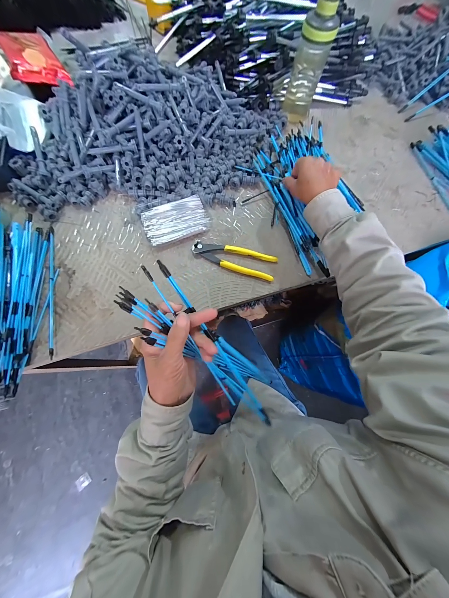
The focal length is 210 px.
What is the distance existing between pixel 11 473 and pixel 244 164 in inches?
58.76

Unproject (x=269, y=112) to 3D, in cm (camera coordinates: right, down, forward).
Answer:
(11.3, -47.2, 52.0)

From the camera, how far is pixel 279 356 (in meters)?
1.074

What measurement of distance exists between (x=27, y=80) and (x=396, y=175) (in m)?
0.850

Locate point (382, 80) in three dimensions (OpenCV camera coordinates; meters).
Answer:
(0.440, -0.607, 0.571)

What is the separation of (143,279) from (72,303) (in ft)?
0.427

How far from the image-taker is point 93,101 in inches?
15.79

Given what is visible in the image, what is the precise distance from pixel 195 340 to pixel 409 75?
2.975 feet

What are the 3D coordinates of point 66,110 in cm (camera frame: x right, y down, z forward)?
(-31.5, -37.6, 41.0)

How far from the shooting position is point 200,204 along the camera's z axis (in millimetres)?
427

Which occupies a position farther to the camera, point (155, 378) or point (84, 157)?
point (84, 157)

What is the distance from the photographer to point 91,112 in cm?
39.3

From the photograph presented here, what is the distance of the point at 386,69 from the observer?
574 mm

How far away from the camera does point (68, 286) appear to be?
378 millimetres

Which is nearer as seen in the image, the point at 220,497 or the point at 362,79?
the point at 220,497

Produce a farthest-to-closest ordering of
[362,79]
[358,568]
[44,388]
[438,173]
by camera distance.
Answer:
1. [44,388]
2. [362,79]
3. [438,173]
4. [358,568]

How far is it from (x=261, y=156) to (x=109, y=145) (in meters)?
0.320

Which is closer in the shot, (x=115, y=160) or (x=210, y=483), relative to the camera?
(x=210, y=483)

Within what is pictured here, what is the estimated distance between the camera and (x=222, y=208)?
0.450 m

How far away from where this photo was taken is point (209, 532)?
0.647 feet

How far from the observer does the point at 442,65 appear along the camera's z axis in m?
0.539

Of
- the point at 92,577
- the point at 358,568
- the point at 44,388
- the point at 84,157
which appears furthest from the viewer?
the point at 44,388

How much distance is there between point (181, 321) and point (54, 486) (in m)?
1.218
